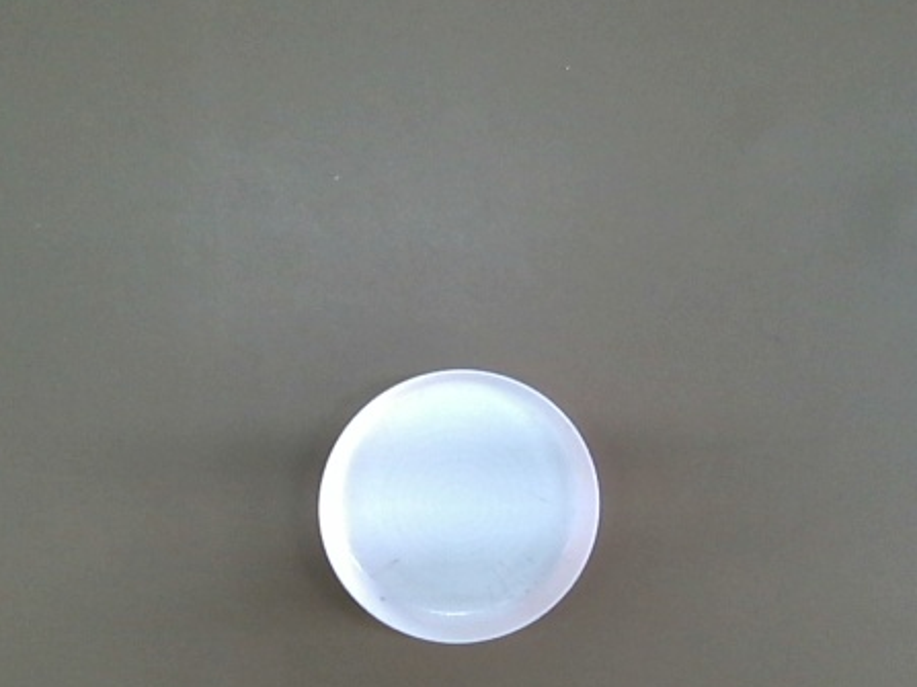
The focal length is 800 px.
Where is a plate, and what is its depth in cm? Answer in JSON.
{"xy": [460, 489], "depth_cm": 53.3}
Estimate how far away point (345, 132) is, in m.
0.49
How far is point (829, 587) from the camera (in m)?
0.55
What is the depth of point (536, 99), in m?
0.49
